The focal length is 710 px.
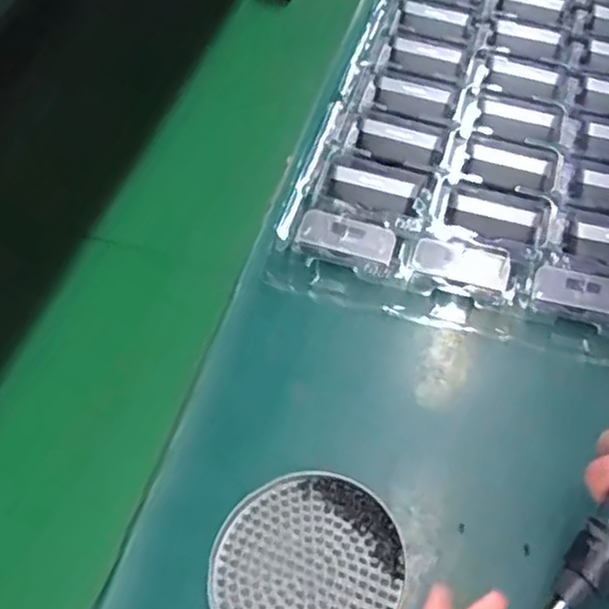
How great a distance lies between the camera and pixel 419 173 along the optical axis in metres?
0.569

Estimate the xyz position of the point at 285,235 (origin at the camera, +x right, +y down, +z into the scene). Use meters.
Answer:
(-0.012, -0.055, 0.565)

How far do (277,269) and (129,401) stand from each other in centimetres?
14.6

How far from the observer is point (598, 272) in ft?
1.685

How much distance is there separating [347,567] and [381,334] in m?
0.176

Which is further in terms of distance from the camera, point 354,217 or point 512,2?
point 512,2

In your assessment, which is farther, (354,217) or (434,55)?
(434,55)

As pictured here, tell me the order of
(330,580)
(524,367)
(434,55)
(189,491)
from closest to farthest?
(330,580) < (189,491) < (524,367) < (434,55)

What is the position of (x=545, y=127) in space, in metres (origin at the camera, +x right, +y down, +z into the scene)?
(0.211, -0.154, 0.587)

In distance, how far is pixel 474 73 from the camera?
66.6cm

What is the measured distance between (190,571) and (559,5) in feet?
2.012

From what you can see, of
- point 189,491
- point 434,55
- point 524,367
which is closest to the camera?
point 189,491

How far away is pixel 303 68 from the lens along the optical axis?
2.680 ft

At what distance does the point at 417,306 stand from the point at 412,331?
2.0 cm

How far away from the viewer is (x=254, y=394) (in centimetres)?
51.9

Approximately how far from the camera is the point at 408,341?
1.765 feet

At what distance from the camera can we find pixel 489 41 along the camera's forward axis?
659 millimetres

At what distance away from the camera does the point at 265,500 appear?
45.8cm

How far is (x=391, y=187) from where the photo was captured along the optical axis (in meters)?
0.547

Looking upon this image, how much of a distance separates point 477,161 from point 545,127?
0.077 metres

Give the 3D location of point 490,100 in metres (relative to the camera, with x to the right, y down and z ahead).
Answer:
(0.166, -0.181, 0.604)

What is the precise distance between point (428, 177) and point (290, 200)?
11.5 centimetres

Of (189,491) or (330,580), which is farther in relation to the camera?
(189,491)
